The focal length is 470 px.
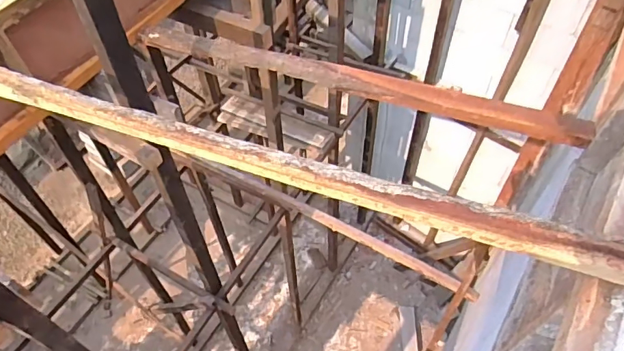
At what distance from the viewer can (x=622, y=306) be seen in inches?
23.31

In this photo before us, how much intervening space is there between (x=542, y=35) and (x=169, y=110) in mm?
2055

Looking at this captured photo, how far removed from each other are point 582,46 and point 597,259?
6.692 ft

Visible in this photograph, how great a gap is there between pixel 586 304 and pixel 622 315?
0.125 ft

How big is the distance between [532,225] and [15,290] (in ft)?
3.343

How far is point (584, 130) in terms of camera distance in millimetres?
1151

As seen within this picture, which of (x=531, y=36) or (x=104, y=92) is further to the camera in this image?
(x=531, y=36)

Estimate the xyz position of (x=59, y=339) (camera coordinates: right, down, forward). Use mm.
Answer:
(-739, 478, 1272)

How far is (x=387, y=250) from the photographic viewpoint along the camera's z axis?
214.7 cm

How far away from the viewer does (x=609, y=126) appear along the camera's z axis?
1073 mm

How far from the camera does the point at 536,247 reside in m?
0.581

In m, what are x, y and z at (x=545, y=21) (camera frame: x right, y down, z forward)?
(1.142, -0.750, 2.484)

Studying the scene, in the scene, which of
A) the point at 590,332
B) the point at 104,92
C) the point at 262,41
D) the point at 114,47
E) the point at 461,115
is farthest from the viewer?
the point at 262,41

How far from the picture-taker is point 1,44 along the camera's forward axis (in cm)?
105.5

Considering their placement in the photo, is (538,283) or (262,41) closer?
(538,283)

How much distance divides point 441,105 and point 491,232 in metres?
0.667

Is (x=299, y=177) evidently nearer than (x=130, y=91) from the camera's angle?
Yes

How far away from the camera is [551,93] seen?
255.1cm

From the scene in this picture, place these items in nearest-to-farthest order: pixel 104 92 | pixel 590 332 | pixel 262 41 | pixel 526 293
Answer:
pixel 590 332
pixel 526 293
pixel 104 92
pixel 262 41

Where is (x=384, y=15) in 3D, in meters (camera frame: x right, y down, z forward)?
(0.396, -0.895, 2.765)

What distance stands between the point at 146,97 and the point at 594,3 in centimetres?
195.6

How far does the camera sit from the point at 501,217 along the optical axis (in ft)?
1.990

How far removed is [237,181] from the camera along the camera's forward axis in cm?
240.6
